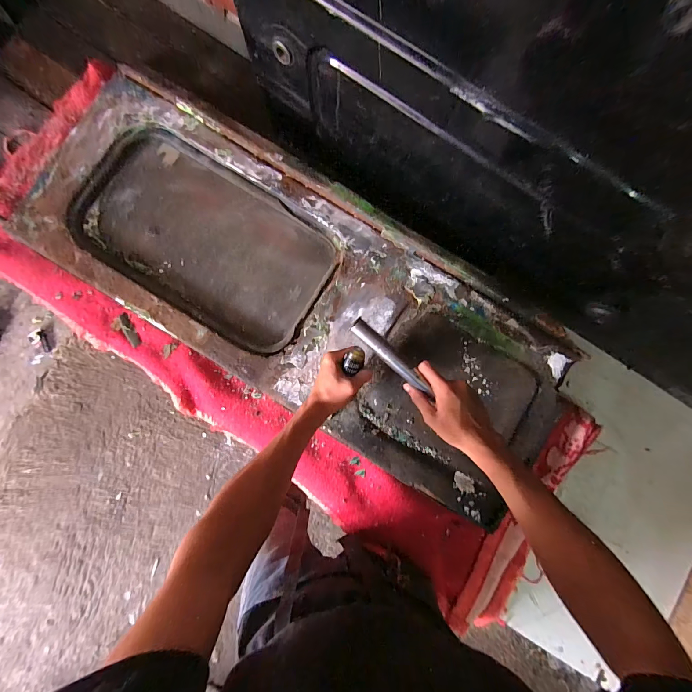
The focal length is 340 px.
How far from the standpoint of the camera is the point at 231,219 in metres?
0.63

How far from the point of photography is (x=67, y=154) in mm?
609

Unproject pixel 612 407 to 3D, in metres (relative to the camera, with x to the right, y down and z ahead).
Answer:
(0.544, 0.128, 0.693)

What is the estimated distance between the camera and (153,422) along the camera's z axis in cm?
127.3

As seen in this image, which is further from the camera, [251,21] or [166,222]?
[166,222]

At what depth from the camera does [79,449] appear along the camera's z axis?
48.82 inches

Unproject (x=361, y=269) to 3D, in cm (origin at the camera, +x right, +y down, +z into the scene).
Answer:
(2.8, -13.5, 61.5)

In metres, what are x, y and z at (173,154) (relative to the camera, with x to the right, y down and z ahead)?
(-0.317, -0.350, 0.635)

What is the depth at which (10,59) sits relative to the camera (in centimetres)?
71.0

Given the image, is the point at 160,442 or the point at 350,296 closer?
the point at 350,296

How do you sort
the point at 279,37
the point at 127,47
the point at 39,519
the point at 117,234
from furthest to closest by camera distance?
the point at 39,519 > the point at 127,47 > the point at 117,234 > the point at 279,37

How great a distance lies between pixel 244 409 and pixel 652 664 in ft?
1.96

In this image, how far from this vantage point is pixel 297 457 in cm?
45.7

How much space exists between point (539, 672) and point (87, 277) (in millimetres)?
1062

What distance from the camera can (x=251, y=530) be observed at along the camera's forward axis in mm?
371

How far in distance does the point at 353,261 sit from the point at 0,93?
81.6 cm

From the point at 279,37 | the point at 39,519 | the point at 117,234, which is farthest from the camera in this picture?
the point at 39,519

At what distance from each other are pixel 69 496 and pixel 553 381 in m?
1.57

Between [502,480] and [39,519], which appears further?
[39,519]

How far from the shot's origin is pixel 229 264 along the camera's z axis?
0.63 m

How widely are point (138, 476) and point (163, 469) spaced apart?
0.303 ft

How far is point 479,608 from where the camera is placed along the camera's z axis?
0.63 m

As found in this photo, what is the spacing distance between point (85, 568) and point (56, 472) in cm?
34.9
